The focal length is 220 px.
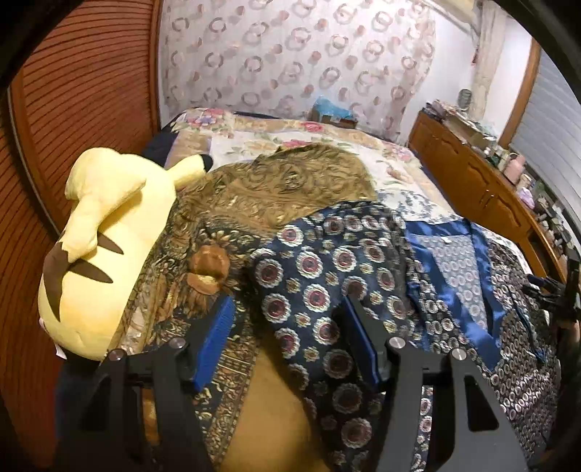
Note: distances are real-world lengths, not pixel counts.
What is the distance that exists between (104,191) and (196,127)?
789 mm

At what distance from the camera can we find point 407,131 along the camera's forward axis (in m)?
1.81

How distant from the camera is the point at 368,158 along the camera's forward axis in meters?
1.03

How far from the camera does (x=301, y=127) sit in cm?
109.9

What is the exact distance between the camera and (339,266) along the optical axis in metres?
0.12

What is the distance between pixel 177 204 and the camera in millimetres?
143

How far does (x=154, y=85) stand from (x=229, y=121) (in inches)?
17.23

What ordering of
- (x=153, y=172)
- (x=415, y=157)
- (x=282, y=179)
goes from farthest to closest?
(x=415, y=157) > (x=153, y=172) > (x=282, y=179)

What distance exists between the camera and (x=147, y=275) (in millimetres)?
116

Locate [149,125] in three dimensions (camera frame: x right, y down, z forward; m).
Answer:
(-0.617, -0.510, 0.742)

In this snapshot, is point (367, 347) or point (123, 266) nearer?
point (367, 347)

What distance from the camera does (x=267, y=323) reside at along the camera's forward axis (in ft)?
0.35

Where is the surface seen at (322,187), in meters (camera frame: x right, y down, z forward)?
(0.027, -0.044, 0.180)

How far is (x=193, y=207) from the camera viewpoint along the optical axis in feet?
0.48

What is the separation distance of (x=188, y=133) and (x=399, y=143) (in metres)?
1.97

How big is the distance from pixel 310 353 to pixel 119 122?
0.87 metres

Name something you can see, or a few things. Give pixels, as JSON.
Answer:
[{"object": "ribbed wooden wall panel", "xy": [84, 108]}]

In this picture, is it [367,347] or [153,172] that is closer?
[367,347]
